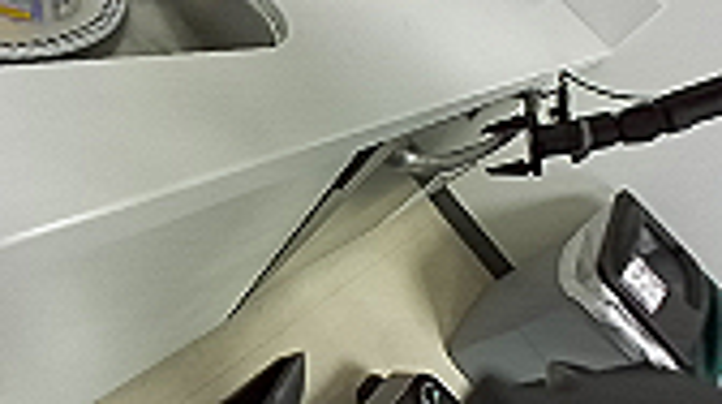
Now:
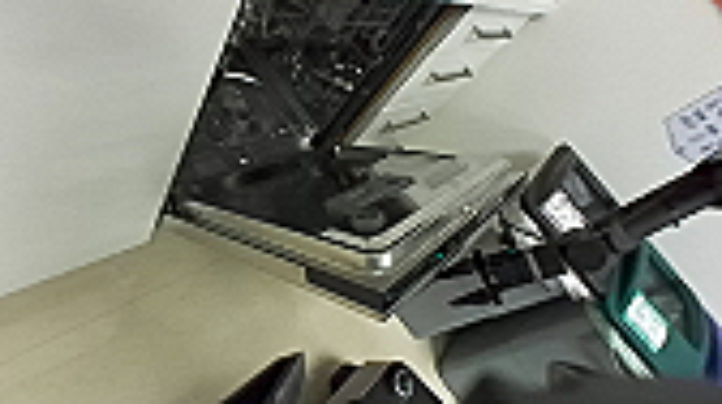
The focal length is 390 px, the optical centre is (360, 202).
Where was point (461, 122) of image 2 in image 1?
hidden
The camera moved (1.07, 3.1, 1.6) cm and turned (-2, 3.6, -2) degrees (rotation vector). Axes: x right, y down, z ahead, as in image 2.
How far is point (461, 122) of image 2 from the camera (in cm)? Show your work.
Same point in image 1: hidden, so can't triangulate
Estimated depth ~ 156.9 cm
